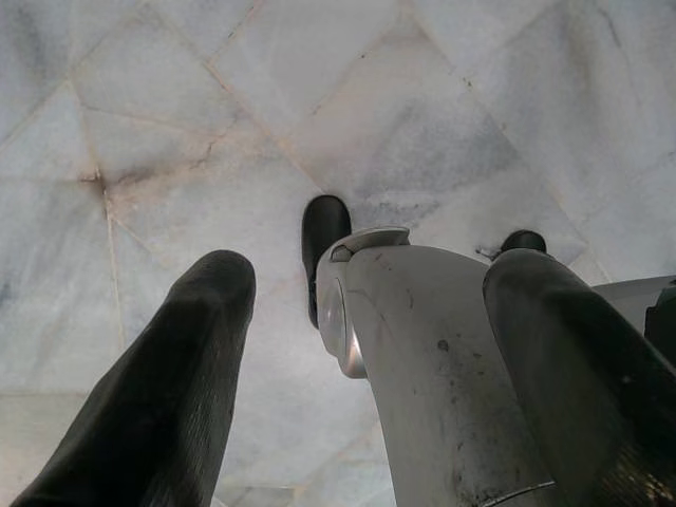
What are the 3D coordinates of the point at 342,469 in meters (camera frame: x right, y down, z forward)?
(0.003, 0.342, 0.674)

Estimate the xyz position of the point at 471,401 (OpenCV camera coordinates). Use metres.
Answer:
(0.031, 0.035, 0.102)

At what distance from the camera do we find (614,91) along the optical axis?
0.61m

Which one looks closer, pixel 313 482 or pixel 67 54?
pixel 67 54

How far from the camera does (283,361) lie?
2.091 feet

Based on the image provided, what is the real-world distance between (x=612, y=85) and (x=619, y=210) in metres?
0.18

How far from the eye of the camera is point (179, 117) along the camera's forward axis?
0.57 meters

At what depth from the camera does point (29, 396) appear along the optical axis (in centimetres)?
62.7

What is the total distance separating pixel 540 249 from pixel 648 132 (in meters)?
0.23

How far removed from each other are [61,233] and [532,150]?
0.68 meters

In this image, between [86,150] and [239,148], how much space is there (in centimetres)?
20.9

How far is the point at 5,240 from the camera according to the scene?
591 millimetres

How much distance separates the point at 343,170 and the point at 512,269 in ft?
1.72

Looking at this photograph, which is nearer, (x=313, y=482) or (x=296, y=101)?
(x=296, y=101)

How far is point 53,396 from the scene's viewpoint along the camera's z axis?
630 mm

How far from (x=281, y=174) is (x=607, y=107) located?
48.2 centimetres

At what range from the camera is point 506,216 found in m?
0.63

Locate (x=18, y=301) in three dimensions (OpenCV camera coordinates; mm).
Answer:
(-464, 67, 604)

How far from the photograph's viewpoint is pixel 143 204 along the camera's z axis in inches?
23.32

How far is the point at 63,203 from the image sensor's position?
1.923 feet
